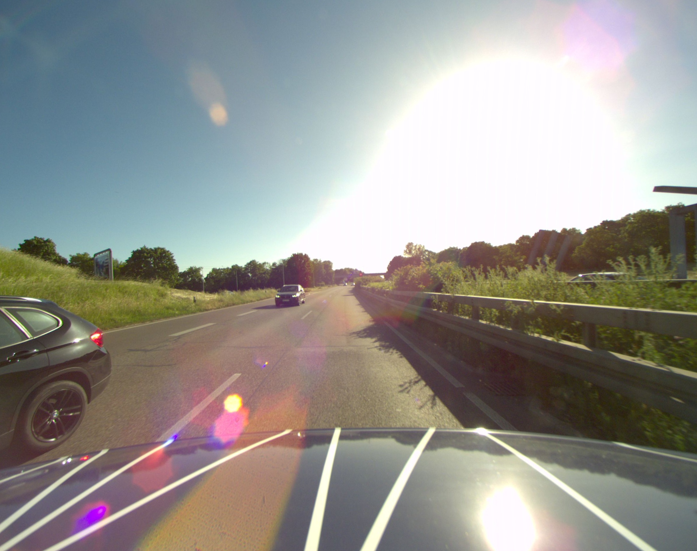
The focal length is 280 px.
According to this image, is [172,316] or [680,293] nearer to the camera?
[680,293]

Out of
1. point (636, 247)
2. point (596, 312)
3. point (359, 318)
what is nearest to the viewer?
point (596, 312)

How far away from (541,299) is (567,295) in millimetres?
1016

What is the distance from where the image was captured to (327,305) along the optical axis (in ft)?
70.1

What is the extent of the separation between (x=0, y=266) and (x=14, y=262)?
339cm

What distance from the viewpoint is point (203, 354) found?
22.2ft

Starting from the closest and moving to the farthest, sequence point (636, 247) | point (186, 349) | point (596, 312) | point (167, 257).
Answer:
point (596, 312), point (186, 349), point (167, 257), point (636, 247)

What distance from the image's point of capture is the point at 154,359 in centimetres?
634

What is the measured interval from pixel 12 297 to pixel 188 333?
8545 millimetres

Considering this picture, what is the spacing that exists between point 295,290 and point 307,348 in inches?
613

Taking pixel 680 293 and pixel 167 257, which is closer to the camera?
pixel 680 293

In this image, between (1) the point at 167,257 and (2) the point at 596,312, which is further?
(1) the point at 167,257

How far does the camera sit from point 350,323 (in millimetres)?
11527

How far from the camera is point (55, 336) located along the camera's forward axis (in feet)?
9.42

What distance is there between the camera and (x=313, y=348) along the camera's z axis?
728 centimetres

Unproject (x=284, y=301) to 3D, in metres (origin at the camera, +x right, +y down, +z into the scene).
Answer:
(-4.78, 1.94, 20.25)

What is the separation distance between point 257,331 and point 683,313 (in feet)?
32.5

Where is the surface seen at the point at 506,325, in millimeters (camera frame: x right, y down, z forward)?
(2875, 923, 5154)

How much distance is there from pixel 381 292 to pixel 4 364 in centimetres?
1702

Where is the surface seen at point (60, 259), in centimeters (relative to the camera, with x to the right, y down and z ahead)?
(-6619, -353, 6174)

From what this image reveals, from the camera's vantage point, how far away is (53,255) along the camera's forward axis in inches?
2369

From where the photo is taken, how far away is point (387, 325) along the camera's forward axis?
36.3ft

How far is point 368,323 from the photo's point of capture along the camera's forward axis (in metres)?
11.3
